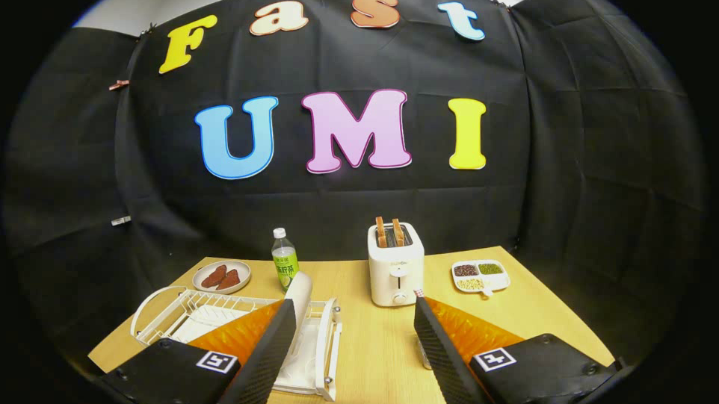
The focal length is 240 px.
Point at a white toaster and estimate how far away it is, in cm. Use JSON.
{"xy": [397, 259], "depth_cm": 49.1}
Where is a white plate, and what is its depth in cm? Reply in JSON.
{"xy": [235, 265], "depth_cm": 73.8}
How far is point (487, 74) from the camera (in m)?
0.74
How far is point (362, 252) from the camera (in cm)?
86.5
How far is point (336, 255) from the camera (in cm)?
86.3
